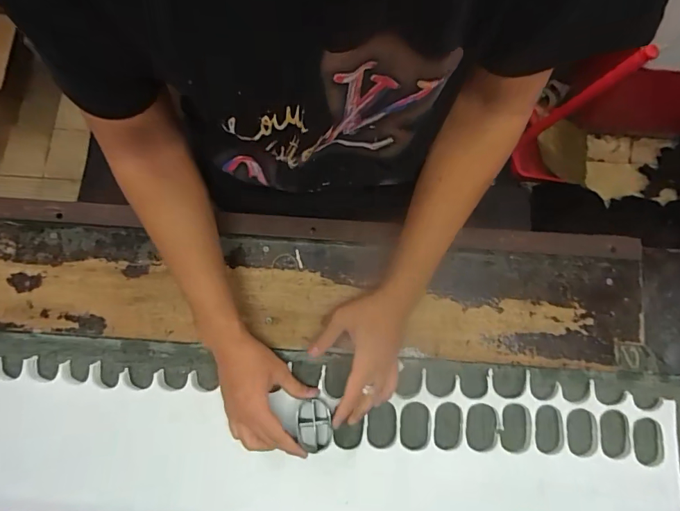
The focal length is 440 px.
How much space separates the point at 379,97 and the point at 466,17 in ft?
0.297

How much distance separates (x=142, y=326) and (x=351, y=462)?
0.318 m

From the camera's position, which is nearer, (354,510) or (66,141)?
(354,510)

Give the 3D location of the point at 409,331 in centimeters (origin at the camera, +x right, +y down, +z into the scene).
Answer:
(9.2, 10.0, 57.9)

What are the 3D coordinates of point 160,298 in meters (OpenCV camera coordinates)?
(-0.240, 0.058, 0.588)

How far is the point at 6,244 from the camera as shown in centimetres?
59.3

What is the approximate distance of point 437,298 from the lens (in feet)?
1.920

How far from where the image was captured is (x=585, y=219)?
1.662 metres

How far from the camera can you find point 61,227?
60.3 centimetres

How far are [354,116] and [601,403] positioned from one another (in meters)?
0.464

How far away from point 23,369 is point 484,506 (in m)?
0.579

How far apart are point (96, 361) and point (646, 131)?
1.993 m

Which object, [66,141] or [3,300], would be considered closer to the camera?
[3,300]

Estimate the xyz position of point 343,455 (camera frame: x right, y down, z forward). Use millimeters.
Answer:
(5, 243, 534)

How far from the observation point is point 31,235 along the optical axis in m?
0.599

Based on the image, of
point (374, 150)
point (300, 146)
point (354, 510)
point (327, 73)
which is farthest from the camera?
point (354, 510)

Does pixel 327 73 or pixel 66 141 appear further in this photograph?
pixel 66 141

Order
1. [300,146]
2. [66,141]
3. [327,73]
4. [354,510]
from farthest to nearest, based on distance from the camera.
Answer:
[66,141]
[354,510]
[300,146]
[327,73]

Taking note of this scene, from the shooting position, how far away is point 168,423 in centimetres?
54.4

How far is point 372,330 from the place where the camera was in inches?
19.82

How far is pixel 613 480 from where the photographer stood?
52.0cm

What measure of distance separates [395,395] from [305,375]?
4.49 inches

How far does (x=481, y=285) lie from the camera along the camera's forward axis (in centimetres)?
58.5
